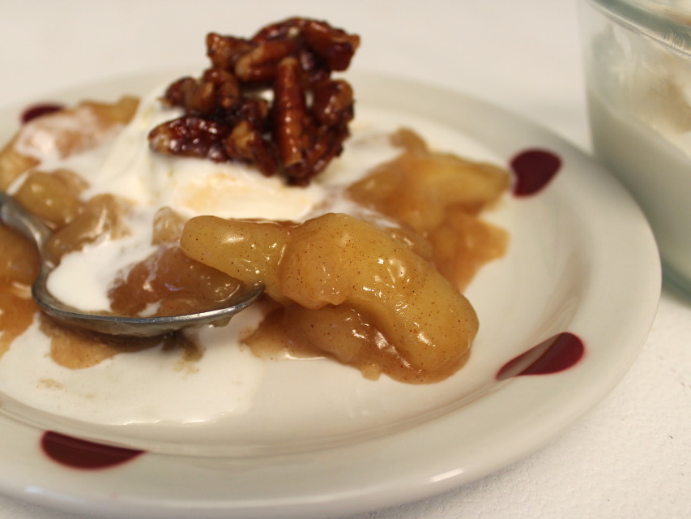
how big is the pecan topping pile lengthwise
5.3 centimeters
please estimate depth for the dessert on plate
24.4 centimeters
